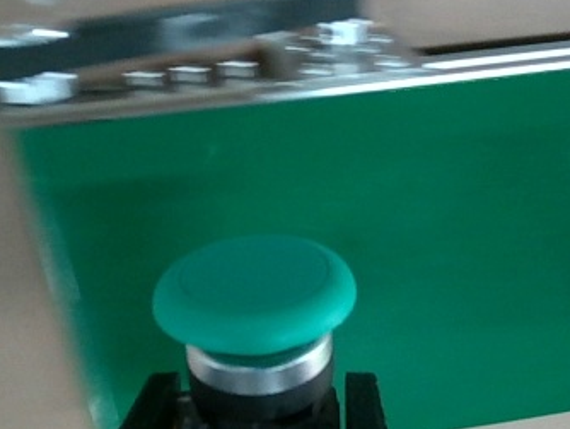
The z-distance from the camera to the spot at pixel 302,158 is 21.1 cm.
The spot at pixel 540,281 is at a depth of 24.1 cm.
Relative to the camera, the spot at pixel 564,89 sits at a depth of 20.7 cm.
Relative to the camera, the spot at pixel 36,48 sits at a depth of 19.1 cm.
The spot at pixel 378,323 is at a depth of 24.3 cm.
